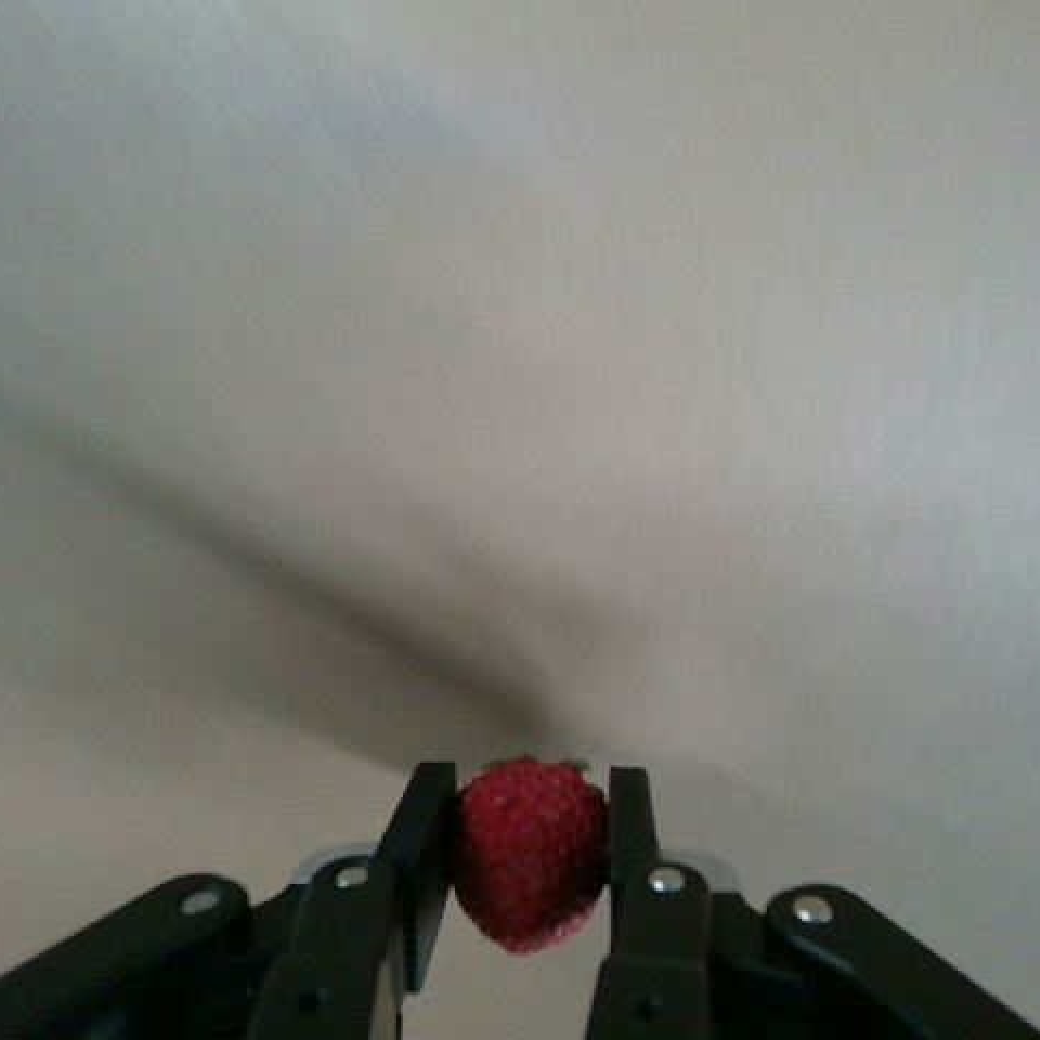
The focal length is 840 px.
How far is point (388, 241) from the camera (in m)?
0.156
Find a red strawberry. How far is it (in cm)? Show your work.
Position in the image: (529, 865)
Opposite edges: (530, 757), (530, 952)
Size in the image = 952 - 757 = 195 px
Physical size ≈ 3.2 cm
Depth = focal length · physical size / size in the image = 840 · 3.2 / 195 = 13.8 cm
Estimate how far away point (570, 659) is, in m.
0.177
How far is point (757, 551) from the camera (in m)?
0.171
